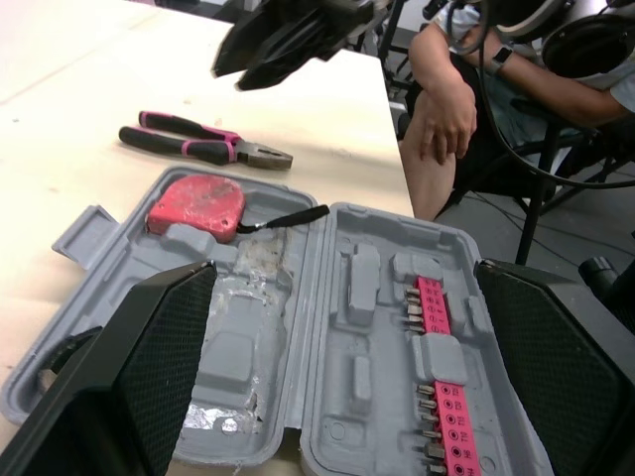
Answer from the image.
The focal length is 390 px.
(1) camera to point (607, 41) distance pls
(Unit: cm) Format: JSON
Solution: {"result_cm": 28.5}
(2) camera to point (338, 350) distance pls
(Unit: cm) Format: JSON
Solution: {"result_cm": 21.6}
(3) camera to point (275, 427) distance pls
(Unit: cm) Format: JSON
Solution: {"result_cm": 17.5}
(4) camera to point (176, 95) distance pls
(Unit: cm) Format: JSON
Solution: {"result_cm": 44.3}
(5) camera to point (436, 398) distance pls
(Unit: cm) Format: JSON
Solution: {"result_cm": 19.8}
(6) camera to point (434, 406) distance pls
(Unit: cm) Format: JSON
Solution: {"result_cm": 19.6}
